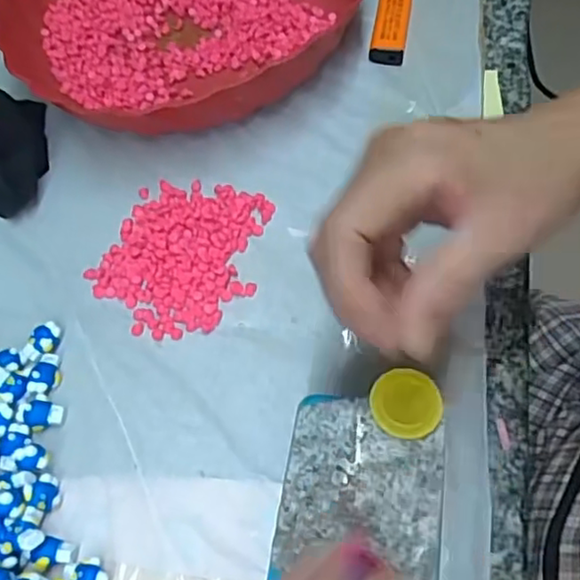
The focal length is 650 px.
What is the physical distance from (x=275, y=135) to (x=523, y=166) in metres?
0.207

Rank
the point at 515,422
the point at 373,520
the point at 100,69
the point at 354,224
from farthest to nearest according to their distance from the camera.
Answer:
1. the point at 100,69
2. the point at 515,422
3. the point at 373,520
4. the point at 354,224

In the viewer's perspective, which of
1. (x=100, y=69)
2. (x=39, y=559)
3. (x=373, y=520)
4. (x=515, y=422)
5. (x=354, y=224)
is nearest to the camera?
(x=354, y=224)

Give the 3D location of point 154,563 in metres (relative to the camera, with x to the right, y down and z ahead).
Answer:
(-0.060, 0.122, 0.291)

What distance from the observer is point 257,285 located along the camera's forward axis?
35.8 cm

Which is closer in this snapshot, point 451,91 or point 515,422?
point 515,422

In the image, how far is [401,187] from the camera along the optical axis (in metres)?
0.223

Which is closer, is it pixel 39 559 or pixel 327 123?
pixel 39 559

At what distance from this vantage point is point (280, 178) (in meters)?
0.390

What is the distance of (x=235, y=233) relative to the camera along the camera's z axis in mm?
371

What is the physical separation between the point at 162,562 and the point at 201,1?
38.0 cm

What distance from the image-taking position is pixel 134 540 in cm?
29.6

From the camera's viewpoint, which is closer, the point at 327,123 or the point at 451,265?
the point at 451,265

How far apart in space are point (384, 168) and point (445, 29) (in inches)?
11.07

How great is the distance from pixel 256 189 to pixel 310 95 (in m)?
0.084

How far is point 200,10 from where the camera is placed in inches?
18.48

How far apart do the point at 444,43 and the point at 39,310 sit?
31.9 centimetres

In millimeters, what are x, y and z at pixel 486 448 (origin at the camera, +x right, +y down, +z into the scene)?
(95, 76, 311)

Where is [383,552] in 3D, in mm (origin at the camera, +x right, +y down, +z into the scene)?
(34, 96, 238)

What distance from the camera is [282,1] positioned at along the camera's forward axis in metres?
0.464

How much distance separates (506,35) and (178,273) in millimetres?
295

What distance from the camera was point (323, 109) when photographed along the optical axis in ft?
1.356

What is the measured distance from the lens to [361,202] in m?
0.221
